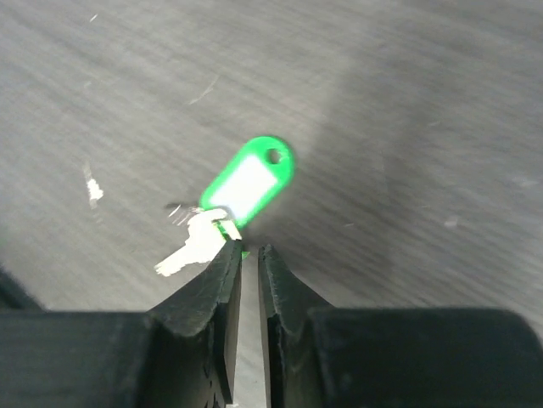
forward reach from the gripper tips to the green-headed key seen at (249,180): 1.7 centimeters
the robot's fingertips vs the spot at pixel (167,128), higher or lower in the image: lower
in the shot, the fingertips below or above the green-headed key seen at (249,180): below
